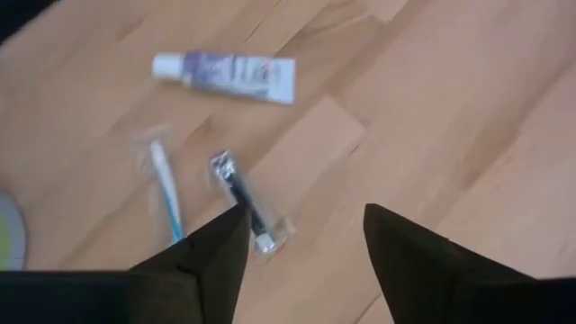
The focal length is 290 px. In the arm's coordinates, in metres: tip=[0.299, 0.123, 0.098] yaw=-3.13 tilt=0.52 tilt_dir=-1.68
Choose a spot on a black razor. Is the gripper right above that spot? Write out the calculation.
Black razor: at (238, 185)
Where the gripper would land: (289, 212)
Error right in the picture: about -0.039 m
Error up in the picture: about 0.019 m
Picture right, in the arm's axes = (cos(yaw), sin(yaw)) = (cos(-3.13), sin(-3.13)) = (-1.000, -0.012)
Picture up, in the arm's axes = (-sin(yaw), cos(yaw)) = (0.012, -1.000)
Move = error right * picture right + error up * picture up = -0.039 * (-1.000, -0.012) + 0.019 * (0.012, -1.000) = (0.039, -0.019) m
New position = tip + move = (0.299, 0.123) + (0.039, -0.019) = (0.338, 0.104) m
Length of the move = sqrt(0.039^2 + (-0.019)^2) = 0.043 m
Lined up (within 0.02 m)? 0.043 >= 0.02, so no
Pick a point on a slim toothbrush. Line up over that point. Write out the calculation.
Slim toothbrush: at (166, 191)
Where the gripper would land: (289, 212)
Error right in the picture: about -0.091 m
Error up in the picture: about 0.015 m
Picture right, in the arm's axes = (cos(yaw), sin(yaw)) = (cos(-3.13), sin(-3.13)) = (-1.000, -0.012)
Picture up, in the arm's axes = (-sin(yaw), cos(yaw)) = (0.012, -1.000)
Move = error right * picture right + error up * picture up = -0.091 * (-1.000, -0.012) + 0.015 * (0.012, -1.000) = (0.091, -0.014) m
New position = tip + move = (0.299, 0.123) + (0.091, -0.014) = (0.390, 0.109) m
Length of the move = sqrt(0.091^2 + (-0.014)^2) = 0.092 m
Already lined up (within 0.02 m)? 0.092 >= 0.02, so no
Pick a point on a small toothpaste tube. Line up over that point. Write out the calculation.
Small toothpaste tube: at (225, 75)
Where the gripper would land: (289, 212)
Error right in the picture: about -0.049 m
Error up in the picture: about 0.100 m
Picture right, in the arm's axes = (cos(yaw), sin(yaw)) = (cos(-3.13), sin(-3.13)) = (-1.000, -0.012)
Picture up, in the arm's axes = (-sin(yaw), cos(yaw)) = (0.012, -1.000)
Move = error right * picture right + error up * picture up = -0.049 * (-1.000, -0.012) + 0.100 * (0.012, -1.000) = (0.050, -0.099) m
New position = tip + move = (0.299, 0.123) + (0.050, -0.099) = (0.349, 0.024) m
Length of the move = sqrt(0.050^2 + (-0.099)^2) = 0.111 m
Already lined up (within 0.02 m)? 0.111 >= 0.02, so no
